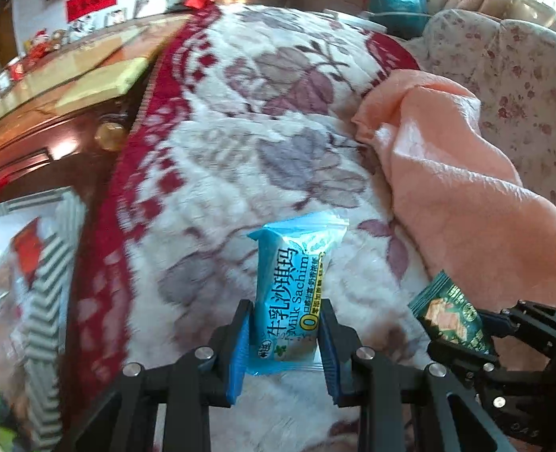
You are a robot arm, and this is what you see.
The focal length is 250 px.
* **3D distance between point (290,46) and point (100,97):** 34.5 cm
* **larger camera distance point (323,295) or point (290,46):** point (290,46)
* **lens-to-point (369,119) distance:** 33.5 cm
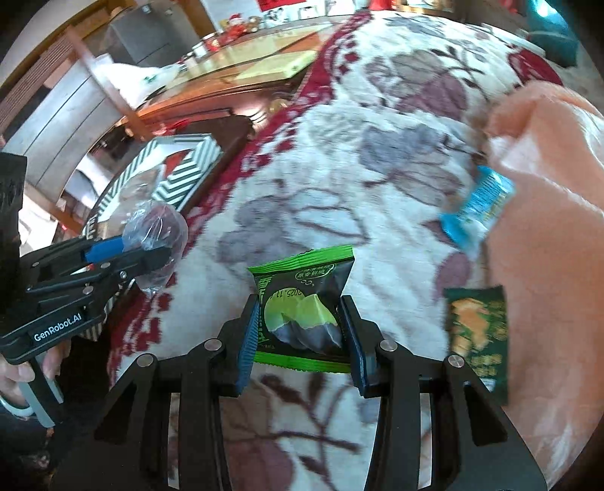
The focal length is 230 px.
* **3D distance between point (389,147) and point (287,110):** 20.1 cm
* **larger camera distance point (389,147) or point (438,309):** point (389,147)
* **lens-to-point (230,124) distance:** 34.8 cm
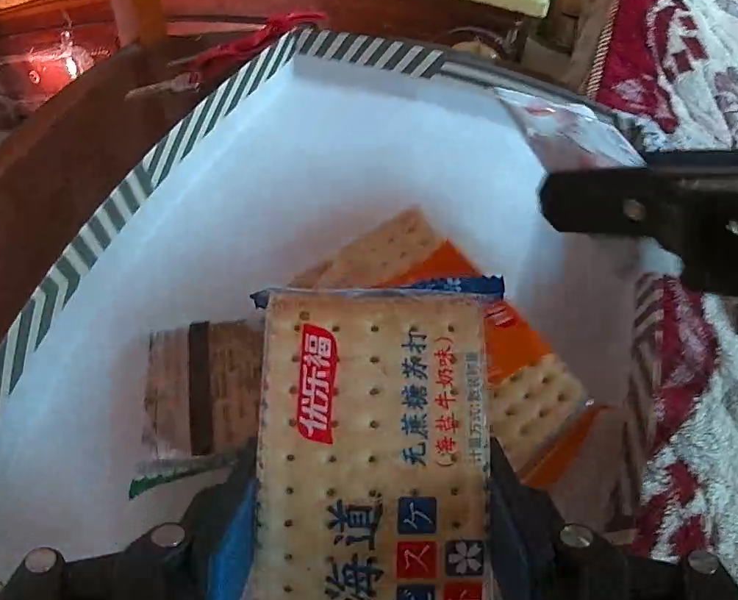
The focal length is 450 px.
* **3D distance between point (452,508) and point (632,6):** 52.8 cm
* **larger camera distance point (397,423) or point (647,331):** point (647,331)
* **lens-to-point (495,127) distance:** 25.0 cm
